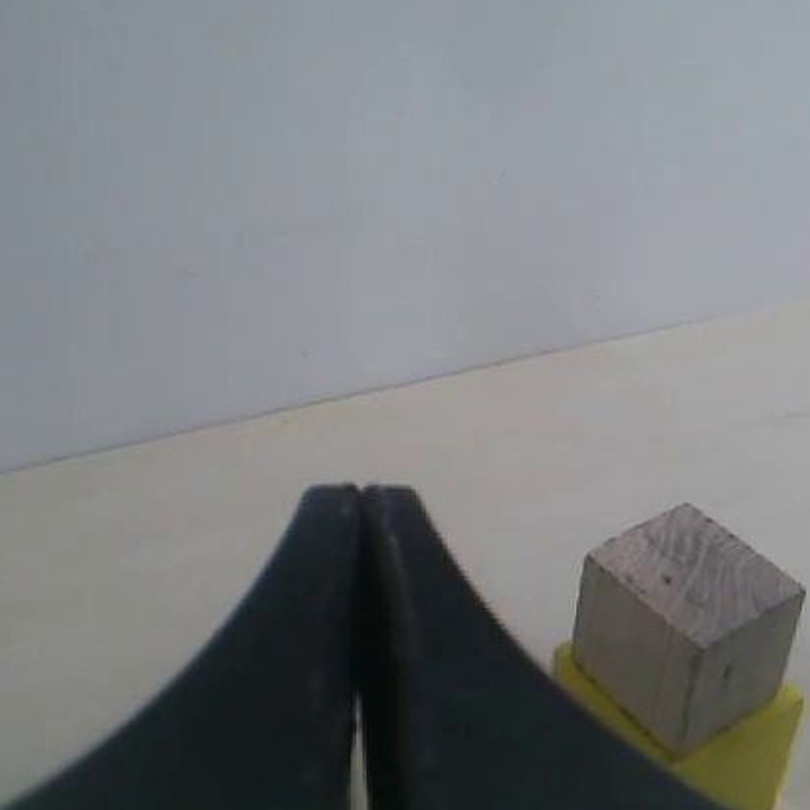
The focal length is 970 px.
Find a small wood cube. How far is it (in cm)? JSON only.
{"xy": [686, 624], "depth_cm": 29.5}
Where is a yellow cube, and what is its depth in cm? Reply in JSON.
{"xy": [739, 767], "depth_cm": 32.9}
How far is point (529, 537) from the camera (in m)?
0.603
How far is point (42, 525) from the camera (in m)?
0.616
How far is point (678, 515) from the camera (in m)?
0.335
